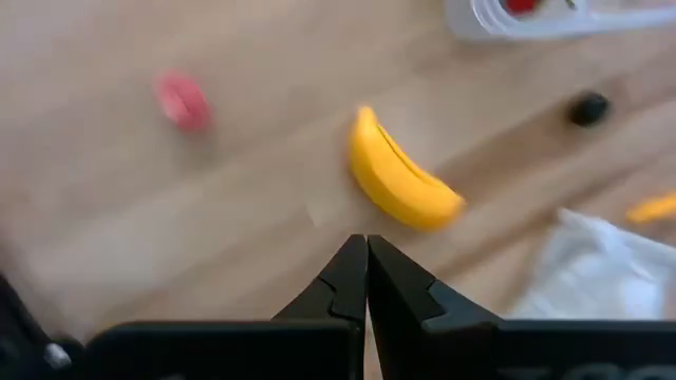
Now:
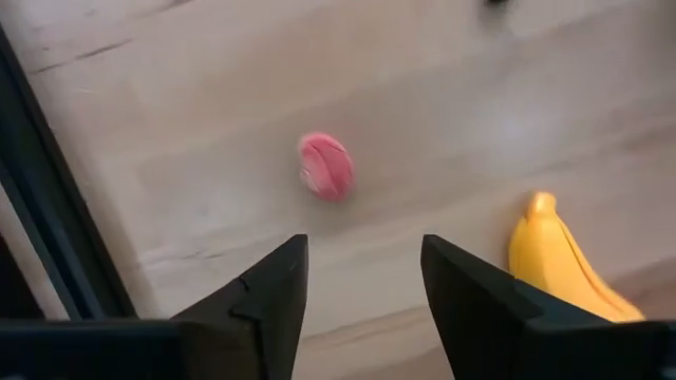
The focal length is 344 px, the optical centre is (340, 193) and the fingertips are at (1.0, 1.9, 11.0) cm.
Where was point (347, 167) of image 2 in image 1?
[201, 98]
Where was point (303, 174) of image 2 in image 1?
[163, 108]
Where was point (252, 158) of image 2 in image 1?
[116, 105]
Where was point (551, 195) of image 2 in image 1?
[370, 109]
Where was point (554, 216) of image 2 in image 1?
[373, 123]
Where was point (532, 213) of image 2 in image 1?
[357, 124]
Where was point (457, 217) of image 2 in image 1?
[305, 141]
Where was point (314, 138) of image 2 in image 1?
[167, 76]
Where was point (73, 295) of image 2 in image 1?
out of view
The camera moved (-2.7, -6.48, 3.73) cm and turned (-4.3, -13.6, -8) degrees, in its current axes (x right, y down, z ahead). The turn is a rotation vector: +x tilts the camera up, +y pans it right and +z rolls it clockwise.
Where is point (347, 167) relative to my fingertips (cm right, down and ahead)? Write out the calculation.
Match in image 1: (201, 98)
Lens distortion: small
Without the rotation = (201, 98) rotated by (4.3, 13.6, 8) degrees = (302, 64)
Parallax in y = 64 − 167 = -103 px
Pixels from centre = 64 − 193 = -129 px
Depth = (focal length × move down − pixels from centre × move ahead) ÷ parallax = (344 × (-6.48) − (-129) × 3.73) ÷ (-103) = (-2229.12 − (-481.17)) ÷ (-103) = -1747.95 ÷ (-103) = 17.0 cm
Right of the camera = (x − centre x) × depth ÷ focal length = (347 − 340) × 17.0 ÷ 344 = 0.3 cm
Down from the camera = (y − centre y) × depth ÷ focal length = (167 − 193) × 17.0 ÷ 344 = -1.3 cm
From the fingertips = (right, down, depth) − fingertips = (0.3, -1.3, 17.0) − (1.0, 1.9, 11.0) = (-0.7, -3.2, 6.0) cm
Would the fingertips close on that exact spot? no
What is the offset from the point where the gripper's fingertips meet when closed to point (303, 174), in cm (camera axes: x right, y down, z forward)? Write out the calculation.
Match in image 1: (163, 108)
Lens distortion: small
Without the rotation = (163, 108) rotated by (4.3, 13.6, 8) degrees = (268, 71)
Parallax in y = 71 − 174 = -103 px
Pixels from centre = 71 − 193 = -122 px
Depth = (focal length × move down − pixels from centre × move ahead) ÷ parallax = (344 × (-6.48) − (-122) × 3.73) ÷ (-103) = (-2229.12 − (-455.06)) ÷ (-103) = -1774.06 ÷ (-103) = 17.2 cm
Right of the camera = (x − centre x) × depth ÷ focal length = (303 − 340) × 17.2 ÷ 344 = -1.8 cm
Down from the camera = (y − centre y) × depth ÷ focal length = (174 − 193) × 17.2 ÷ 344 = -1.0 cm
From the fingertips = (right, down, depth) − fingertips = (-1.8, -1.0, 17.2) − (1.0, 1.9, 11.0) = (-2.8, -2.9, 6.2) cm
Would the fingertips close on that exact spot? no
